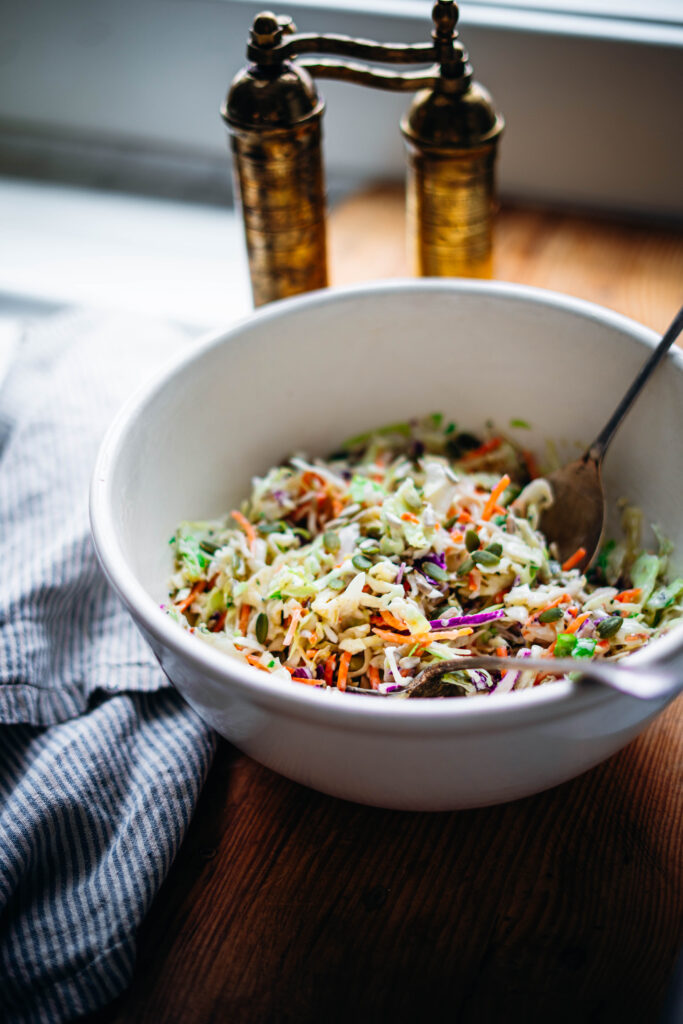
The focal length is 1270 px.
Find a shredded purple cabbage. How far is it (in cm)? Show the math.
Position in the image: (467, 620)
Opposite edges: (430, 625), (504, 613)
Size in the image = sqrt((504 - 430)^2 + (625 - 613)^2) = 75 px
Physical size: about 3.1 cm
Distance = focal length * physical size / size in the image = 1270 * 3.1 / 75 = 52.5 cm
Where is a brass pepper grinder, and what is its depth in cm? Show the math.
Position in the image: (279, 167)
Opposite edges: (266, 11), (289, 294)
Size in the image = sqrt((289 - 266)^2 + (294 - 11)^2) = 284 px
Physical size: about 13.8 cm
Distance = focal length * physical size / size in the image = 1270 * 13.8 / 284 = 61.7 cm
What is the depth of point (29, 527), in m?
0.616
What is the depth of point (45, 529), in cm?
61.5
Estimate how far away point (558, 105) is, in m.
0.768
